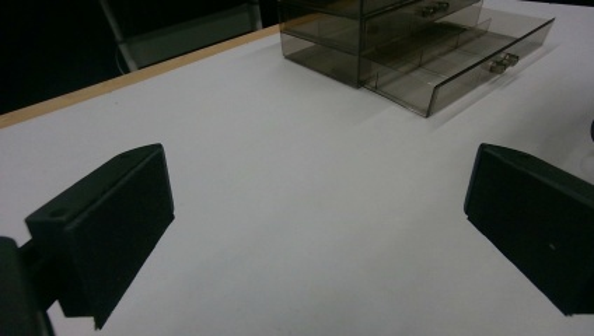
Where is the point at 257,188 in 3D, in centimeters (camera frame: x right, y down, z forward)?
(-3.0, 1.5, 22.7)

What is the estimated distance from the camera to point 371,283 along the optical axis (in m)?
0.162

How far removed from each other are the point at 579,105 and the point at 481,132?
0.366 ft

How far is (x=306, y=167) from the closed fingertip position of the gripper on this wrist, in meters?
0.135

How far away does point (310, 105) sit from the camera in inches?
12.54

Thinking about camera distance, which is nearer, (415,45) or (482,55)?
(415,45)

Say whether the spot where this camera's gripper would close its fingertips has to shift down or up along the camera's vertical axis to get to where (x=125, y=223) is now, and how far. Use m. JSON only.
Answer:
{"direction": "down", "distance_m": 0.017}

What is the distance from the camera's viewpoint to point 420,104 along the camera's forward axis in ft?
0.941

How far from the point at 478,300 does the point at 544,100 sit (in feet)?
0.824

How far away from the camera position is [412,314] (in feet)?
0.487

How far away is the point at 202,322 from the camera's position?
15.2cm

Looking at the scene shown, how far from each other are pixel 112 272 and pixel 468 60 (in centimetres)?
44.4

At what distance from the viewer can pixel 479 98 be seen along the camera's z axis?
31.0 centimetres

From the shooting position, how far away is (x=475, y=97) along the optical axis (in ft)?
1.030

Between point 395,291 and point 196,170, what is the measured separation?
0.173 metres

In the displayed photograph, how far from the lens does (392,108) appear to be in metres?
0.306

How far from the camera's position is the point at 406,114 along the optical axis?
11.66 inches

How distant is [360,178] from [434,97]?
114 millimetres

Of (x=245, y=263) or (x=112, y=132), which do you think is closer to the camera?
(x=245, y=263)

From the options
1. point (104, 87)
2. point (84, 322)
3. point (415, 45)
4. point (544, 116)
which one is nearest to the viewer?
point (84, 322)

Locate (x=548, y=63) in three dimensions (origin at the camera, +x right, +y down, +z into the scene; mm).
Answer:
(304, -127, 365)

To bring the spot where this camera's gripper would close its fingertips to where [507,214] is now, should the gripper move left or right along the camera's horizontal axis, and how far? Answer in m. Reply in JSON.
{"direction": "right", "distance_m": 0.050}

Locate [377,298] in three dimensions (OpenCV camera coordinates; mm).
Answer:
(41, 67, 156)

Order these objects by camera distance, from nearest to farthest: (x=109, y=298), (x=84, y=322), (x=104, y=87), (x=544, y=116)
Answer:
(x=109, y=298) → (x=84, y=322) → (x=544, y=116) → (x=104, y=87)

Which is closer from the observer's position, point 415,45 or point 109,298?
point 109,298

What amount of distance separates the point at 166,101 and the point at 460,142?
0.308 m

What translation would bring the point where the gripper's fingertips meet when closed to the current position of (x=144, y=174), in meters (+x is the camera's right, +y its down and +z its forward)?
(-0.042, 0.006, -0.033)
